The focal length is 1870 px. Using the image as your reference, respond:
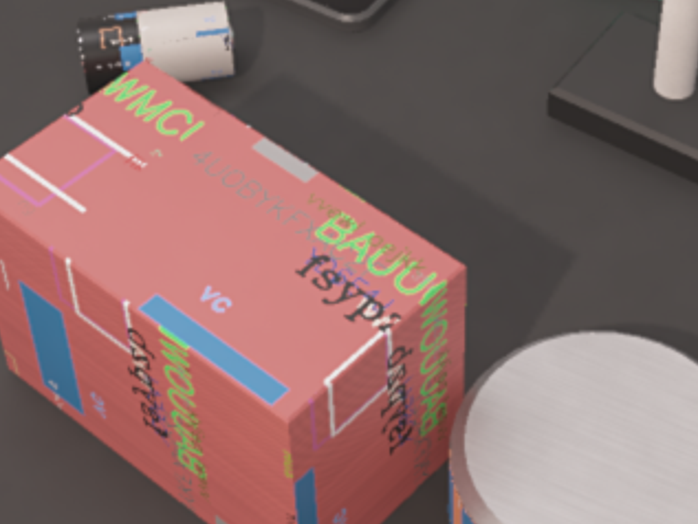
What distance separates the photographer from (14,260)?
52.2 cm

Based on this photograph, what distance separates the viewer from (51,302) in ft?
1.709

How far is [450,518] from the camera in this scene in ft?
1.728

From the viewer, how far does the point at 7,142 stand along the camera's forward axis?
0.641 metres

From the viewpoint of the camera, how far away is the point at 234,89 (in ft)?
2.151

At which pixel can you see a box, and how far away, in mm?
[225,318], 482 mm

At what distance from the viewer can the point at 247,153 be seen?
1.708 feet

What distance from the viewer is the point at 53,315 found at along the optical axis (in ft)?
1.724

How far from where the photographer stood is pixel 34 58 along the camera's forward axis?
0.669 m
